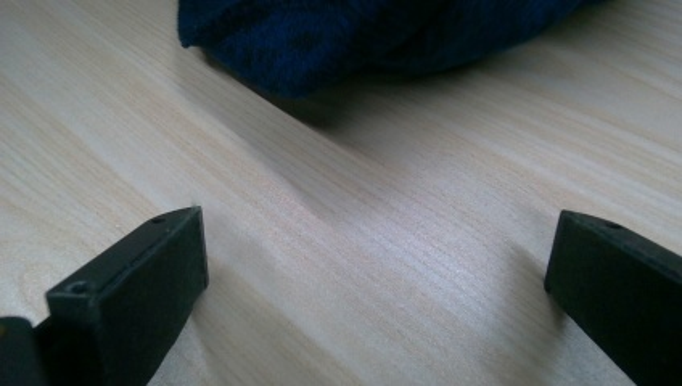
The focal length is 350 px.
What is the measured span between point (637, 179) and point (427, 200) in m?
0.070

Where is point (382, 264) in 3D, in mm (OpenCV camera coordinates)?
(12, 21, 101)

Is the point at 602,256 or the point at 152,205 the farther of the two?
the point at 152,205

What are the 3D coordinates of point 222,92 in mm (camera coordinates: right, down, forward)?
(-44, -37, 129)

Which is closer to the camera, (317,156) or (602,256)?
(602,256)

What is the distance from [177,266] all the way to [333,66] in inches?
2.57

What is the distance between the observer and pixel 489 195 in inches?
4.37

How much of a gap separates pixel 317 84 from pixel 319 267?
0.177 ft

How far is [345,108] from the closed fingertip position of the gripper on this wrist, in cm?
4.0

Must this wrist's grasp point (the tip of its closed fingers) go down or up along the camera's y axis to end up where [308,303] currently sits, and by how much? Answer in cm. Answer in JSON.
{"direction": "down", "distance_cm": 2.4}

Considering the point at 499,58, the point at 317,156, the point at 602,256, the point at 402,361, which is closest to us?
the point at 602,256

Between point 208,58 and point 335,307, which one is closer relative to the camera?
point 335,307

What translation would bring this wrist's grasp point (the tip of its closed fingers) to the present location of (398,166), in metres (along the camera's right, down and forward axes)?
(0.010, -0.015, 0.003)

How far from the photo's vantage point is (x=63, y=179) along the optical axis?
4.45 inches

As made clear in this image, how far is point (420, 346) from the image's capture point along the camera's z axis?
92 mm

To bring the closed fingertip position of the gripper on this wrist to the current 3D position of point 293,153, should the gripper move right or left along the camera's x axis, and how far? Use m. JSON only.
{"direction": "left", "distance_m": 0.025}

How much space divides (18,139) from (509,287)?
0.548ft

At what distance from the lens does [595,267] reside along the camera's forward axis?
0.226ft

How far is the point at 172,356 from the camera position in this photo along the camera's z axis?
91 millimetres

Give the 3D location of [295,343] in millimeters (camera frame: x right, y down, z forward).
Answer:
(-12, 40, 92)

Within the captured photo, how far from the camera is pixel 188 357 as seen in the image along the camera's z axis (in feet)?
0.297

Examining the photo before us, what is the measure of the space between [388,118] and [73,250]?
0.108 meters

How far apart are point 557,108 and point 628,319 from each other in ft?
0.287

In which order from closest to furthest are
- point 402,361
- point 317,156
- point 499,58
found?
1. point 402,361
2. point 317,156
3. point 499,58

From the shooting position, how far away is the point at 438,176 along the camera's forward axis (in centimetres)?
11.4

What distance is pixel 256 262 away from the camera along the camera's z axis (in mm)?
102

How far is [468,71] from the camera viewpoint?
0.134m
